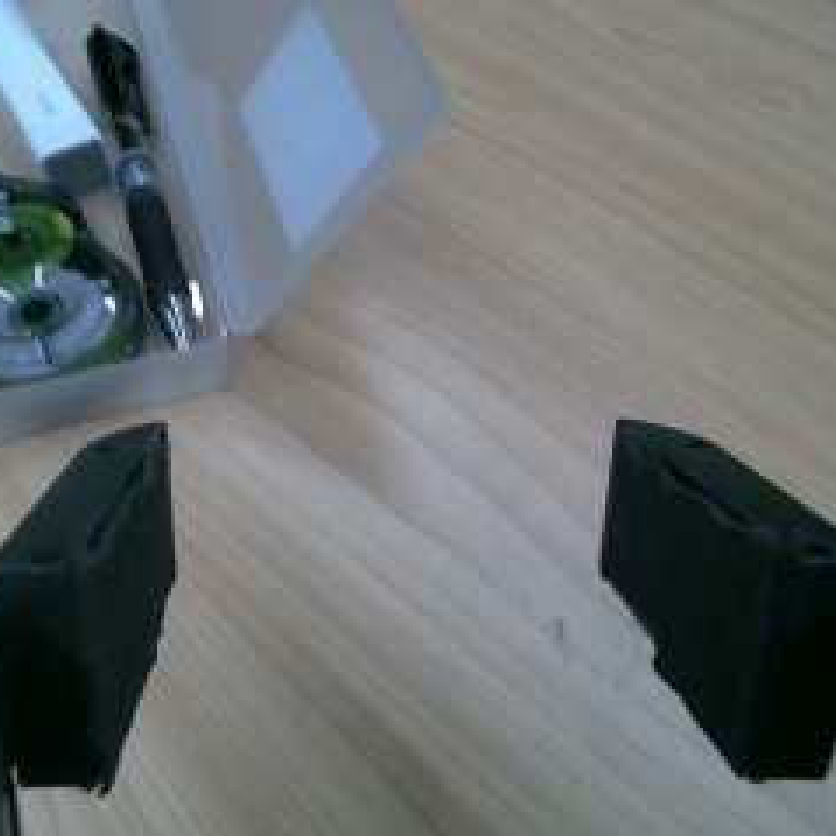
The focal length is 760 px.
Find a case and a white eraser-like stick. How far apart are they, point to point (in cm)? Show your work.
Case: pixel (285, 264), depth ≈ 17.1 cm
White eraser-like stick: pixel (26, 85), depth ≈ 22.7 cm
Gap across the image ≈ 10.4 cm
Depth gap = 22.7 - 17.1 = 5.6 cm
Total distance = √(gap across the image² + depth gap²) = √(10.4² + 5.6²) = 11.8 cm
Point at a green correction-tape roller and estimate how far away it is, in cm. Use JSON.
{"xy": [26, 288], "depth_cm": 19.1}
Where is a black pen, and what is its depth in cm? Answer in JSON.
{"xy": [141, 180], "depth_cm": 21.5}
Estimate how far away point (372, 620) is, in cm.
16.3
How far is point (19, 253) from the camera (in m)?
0.197
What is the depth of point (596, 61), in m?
0.266
